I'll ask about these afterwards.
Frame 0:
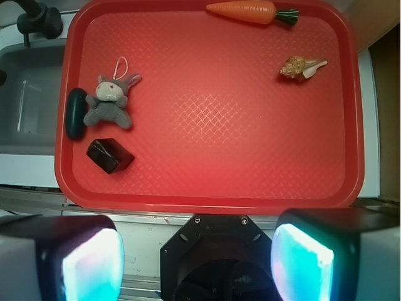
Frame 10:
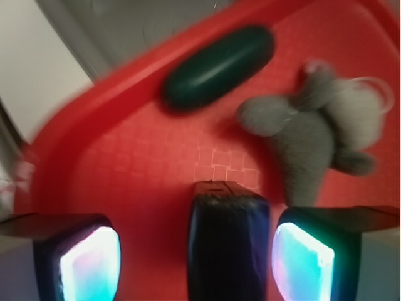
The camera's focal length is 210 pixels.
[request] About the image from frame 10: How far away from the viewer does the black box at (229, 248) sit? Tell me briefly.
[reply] 56 millimeters, roughly.
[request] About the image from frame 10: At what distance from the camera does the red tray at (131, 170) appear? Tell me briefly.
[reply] I'd estimate 104 millimeters.
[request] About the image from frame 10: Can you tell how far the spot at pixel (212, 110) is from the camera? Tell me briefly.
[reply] I'd estimate 115 millimeters.
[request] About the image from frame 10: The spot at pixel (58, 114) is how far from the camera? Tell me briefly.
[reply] Roughly 87 millimeters from the viewpoint.
